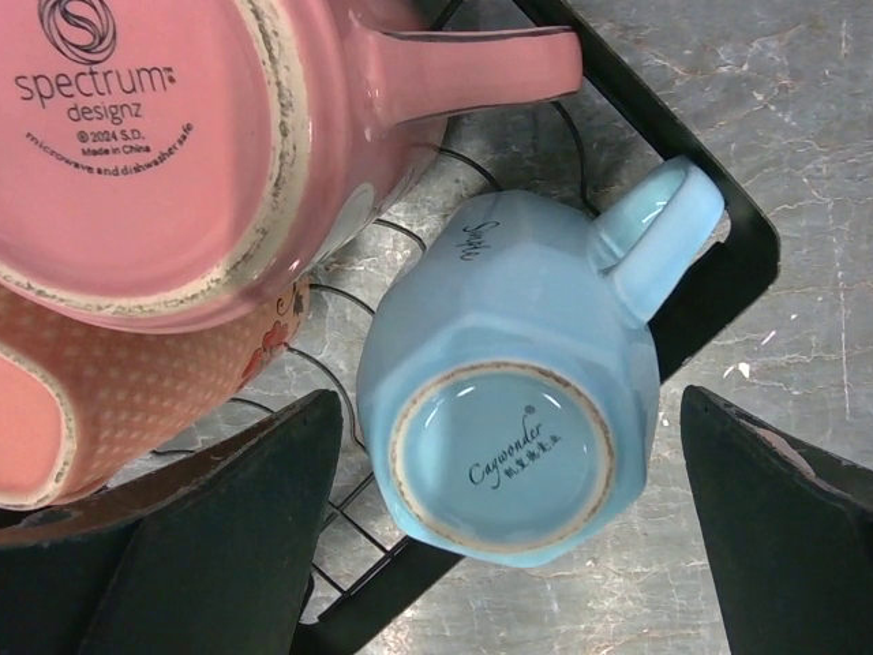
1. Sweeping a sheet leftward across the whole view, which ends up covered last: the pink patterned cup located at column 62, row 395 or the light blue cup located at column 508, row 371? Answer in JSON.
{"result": "the pink patterned cup"}
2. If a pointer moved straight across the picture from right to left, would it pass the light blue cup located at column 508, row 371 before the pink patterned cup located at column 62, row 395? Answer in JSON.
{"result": "yes"}
